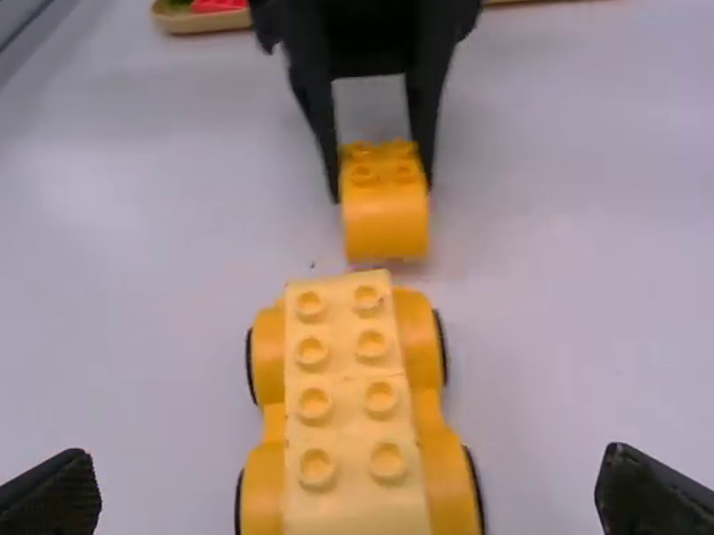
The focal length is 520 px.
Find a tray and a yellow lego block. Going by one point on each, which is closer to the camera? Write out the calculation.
Tray: at (175, 25), depth: about 38.6 cm
Yellow lego block: at (382, 178), depth: about 19.9 cm
Compare the depths: 19.9 < 38.6
Closer to the camera: yellow lego block
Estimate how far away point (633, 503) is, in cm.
8.2
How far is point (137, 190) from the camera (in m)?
0.265
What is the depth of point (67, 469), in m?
0.086
